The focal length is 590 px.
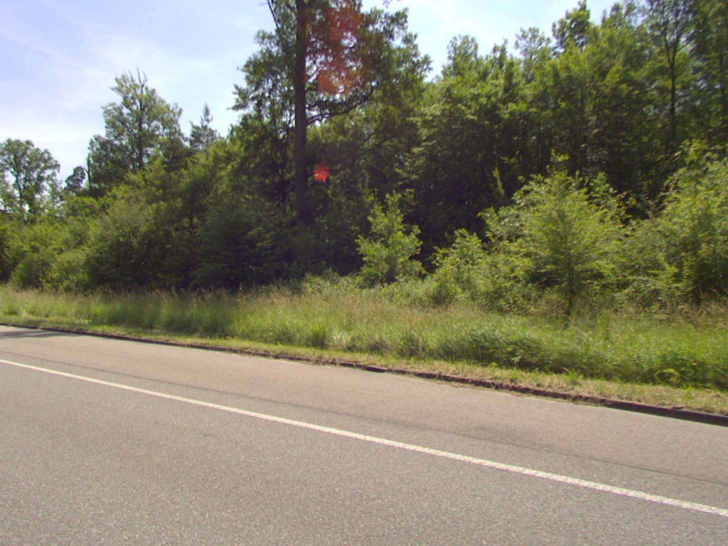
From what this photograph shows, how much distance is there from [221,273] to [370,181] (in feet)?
38.5

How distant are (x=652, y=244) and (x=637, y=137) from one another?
17379mm

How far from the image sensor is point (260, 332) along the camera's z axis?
1553cm

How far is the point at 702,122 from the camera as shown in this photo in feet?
81.2

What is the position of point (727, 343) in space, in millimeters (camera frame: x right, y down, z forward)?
(5503, 1041, 9692)

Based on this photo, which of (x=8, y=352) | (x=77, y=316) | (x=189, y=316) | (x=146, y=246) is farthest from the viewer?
(x=146, y=246)

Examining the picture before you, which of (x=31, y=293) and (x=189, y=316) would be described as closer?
(x=189, y=316)

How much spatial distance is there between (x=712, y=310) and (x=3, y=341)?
15790mm

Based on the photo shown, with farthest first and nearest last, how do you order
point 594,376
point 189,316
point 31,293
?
1. point 31,293
2. point 189,316
3. point 594,376

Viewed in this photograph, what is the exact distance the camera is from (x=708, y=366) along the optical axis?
9.43 m

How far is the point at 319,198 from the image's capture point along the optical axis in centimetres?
3653

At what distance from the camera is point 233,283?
910 inches

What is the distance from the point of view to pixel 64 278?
30650 millimetres

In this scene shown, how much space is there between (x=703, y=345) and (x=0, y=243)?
136 feet

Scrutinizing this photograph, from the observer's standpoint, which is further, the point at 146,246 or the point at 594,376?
the point at 146,246

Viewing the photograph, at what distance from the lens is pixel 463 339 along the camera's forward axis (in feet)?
39.3

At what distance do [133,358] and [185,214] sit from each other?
1592 cm

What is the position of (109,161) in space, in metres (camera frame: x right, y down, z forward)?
(-29.84, -12.65, 66.08)

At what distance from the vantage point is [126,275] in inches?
1053

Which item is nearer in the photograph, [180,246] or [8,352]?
[8,352]

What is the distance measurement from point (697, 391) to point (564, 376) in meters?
1.77

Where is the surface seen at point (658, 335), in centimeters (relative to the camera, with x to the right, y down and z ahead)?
(536, 112, 1151)

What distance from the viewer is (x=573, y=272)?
17.2 m
